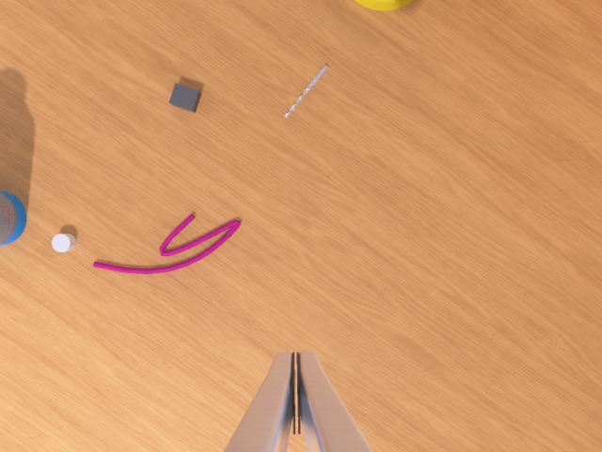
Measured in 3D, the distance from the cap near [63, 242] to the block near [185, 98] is 6.9 inches.
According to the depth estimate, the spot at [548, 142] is 16.5 inches from the camera.
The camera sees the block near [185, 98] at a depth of 16.1 inches.
